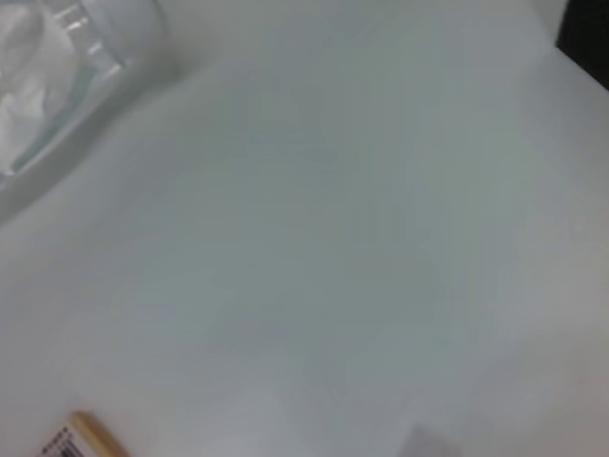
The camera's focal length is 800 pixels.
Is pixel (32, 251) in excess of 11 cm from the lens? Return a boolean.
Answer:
True
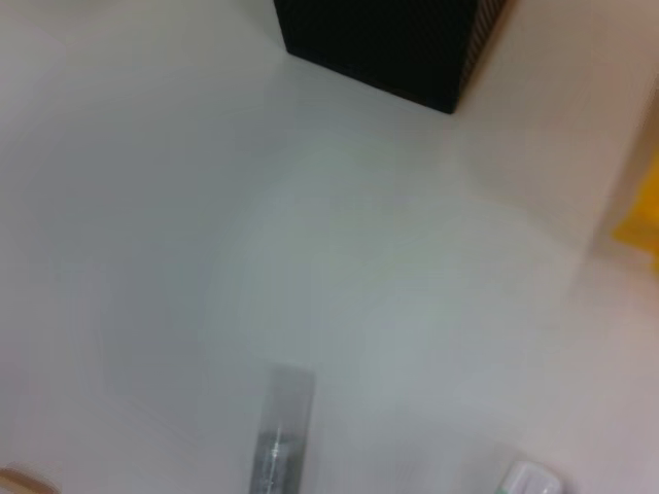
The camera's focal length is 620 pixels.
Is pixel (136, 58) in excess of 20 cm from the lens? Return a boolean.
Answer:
True
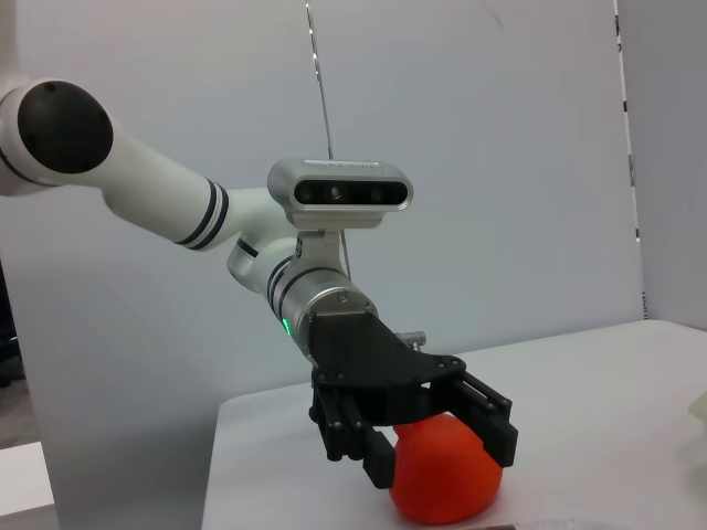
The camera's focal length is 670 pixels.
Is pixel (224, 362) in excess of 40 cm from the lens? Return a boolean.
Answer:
True
